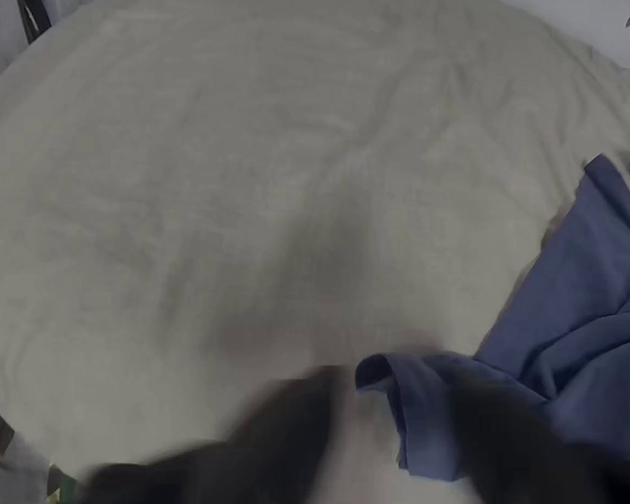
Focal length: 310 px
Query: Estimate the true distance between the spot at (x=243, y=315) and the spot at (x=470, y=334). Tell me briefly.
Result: Straight line: 5.0 inches.
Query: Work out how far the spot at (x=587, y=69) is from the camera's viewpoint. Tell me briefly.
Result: The camera is 16.2 inches from the spot at (x=587, y=69).
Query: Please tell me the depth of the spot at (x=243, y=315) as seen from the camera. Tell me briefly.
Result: Close to 6.4 inches.
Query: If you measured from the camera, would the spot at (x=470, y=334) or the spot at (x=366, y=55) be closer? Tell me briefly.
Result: That's the spot at (x=470, y=334).
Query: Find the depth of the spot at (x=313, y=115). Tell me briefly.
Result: I'd say 9.3 inches.
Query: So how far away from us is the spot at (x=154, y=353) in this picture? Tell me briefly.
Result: 6.0 inches.
